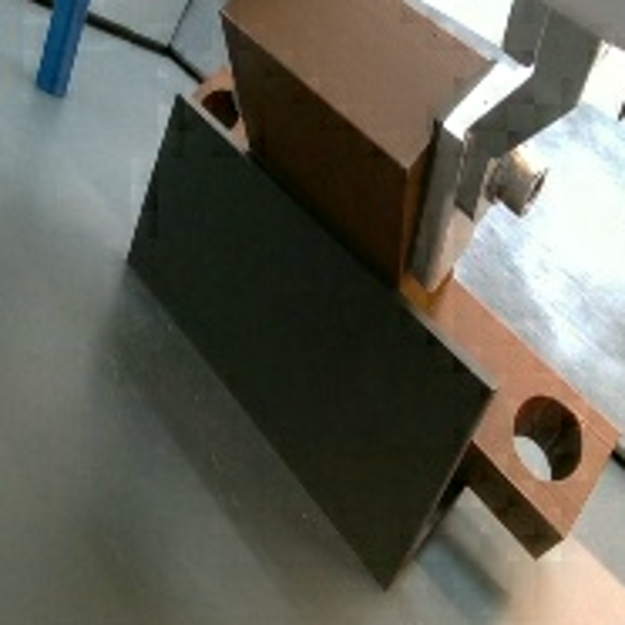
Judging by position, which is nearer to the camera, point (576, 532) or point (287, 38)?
point (287, 38)

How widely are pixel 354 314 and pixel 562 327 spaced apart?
0.843ft

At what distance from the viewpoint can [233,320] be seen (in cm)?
16.0

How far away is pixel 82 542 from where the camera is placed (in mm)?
101

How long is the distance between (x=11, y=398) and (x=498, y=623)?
13.3 cm

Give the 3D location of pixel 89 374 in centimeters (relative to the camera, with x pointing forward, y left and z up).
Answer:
(13.4, 5.7, -1.2)

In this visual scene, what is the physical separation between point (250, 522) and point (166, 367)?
46 millimetres

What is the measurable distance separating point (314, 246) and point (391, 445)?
4.4 cm

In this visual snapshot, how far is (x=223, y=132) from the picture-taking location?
0.160 m

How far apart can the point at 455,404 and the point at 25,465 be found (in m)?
0.093

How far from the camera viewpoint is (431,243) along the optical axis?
0.118m

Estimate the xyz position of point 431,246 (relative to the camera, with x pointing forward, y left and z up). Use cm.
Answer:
(11.9, -2.7, 1.1)

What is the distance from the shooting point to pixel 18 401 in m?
0.116

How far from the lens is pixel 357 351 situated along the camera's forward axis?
13.7 centimetres

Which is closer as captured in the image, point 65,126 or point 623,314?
point 65,126

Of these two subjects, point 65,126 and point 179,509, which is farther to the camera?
point 65,126

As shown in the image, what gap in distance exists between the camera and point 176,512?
0.118 meters

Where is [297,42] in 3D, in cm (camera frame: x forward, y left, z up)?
(11.7, 0.3, 4.6)

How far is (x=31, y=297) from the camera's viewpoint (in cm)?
14.4

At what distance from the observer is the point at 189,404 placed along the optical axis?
14.7 centimetres

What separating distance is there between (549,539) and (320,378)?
0.073m

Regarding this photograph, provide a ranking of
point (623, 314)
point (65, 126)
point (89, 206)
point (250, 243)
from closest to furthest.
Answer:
point (250, 243) < point (89, 206) < point (65, 126) < point (623, 314)

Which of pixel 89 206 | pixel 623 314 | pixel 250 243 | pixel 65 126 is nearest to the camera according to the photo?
pixel 250 243
